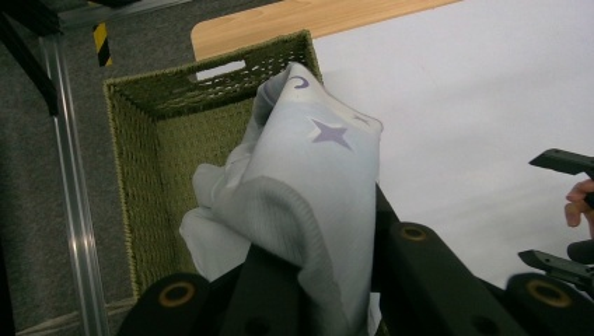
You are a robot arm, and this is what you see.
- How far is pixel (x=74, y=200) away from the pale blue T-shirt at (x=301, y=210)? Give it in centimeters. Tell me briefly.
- Close to 130.7 cm.
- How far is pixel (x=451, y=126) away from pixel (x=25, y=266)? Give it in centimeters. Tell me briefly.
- Close to 139.3 cm.
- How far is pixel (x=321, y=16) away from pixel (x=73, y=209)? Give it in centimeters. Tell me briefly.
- Close to 110.1 cm.
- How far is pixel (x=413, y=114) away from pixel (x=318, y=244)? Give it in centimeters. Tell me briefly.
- Close to 45.0 cm.
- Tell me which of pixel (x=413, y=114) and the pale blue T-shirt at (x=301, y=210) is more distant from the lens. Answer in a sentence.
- I think pixel (x=413, y=114).
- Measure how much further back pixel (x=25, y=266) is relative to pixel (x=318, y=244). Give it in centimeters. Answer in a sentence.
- My estimate is 99.7 cm.
